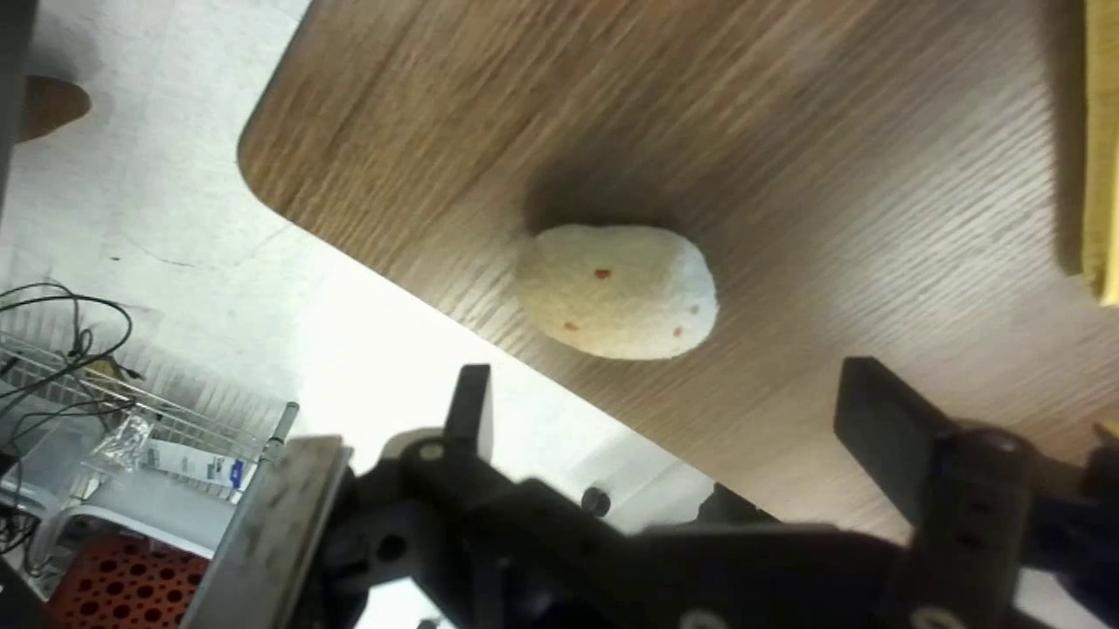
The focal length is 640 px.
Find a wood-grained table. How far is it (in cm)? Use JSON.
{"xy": [831, 132], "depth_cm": 17.3}
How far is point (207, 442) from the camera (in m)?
1.23
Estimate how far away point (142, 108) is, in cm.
91.6
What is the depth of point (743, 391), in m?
0.23
